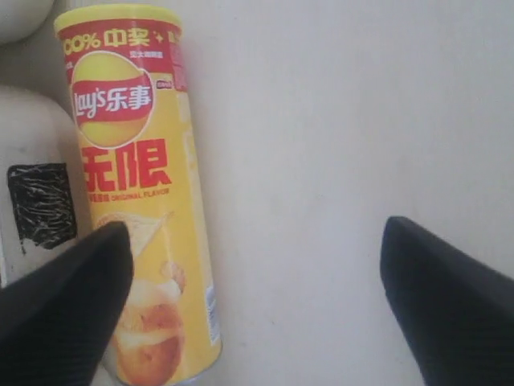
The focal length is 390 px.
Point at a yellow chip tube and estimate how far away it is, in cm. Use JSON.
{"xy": [140, 201], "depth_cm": 21.3}
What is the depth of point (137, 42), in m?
0.206
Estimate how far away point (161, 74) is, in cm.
21.4
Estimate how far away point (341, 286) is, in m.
0.263
